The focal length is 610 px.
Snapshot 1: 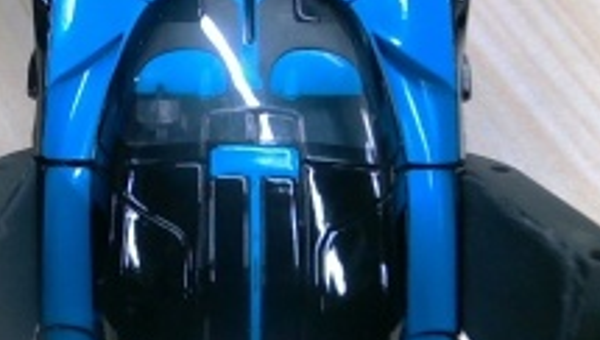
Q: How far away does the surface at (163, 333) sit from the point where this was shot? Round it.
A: roughly 0.07 m
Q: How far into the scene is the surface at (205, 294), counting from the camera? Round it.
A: roughly 0.07 m
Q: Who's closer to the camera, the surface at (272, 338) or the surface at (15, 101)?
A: the surface at (272, 338)
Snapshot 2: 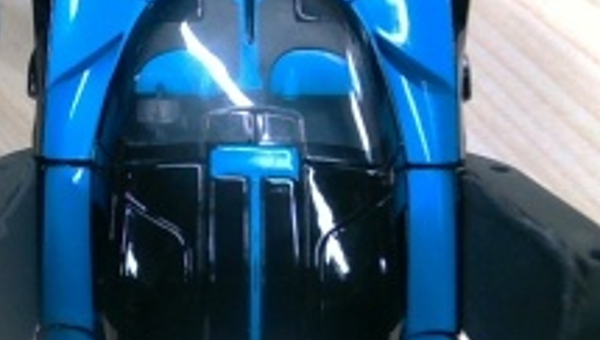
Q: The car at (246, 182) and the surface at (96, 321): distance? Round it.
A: roughly 0.03 m
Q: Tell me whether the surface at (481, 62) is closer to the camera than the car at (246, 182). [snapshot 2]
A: nope
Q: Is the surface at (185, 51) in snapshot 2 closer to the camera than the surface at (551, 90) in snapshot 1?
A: yep
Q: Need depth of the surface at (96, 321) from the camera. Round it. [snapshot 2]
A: roughly 0.07 m
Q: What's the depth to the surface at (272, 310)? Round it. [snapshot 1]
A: roughly 0.07 m
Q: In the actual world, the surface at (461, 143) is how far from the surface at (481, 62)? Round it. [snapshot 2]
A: roughly 0.10 m
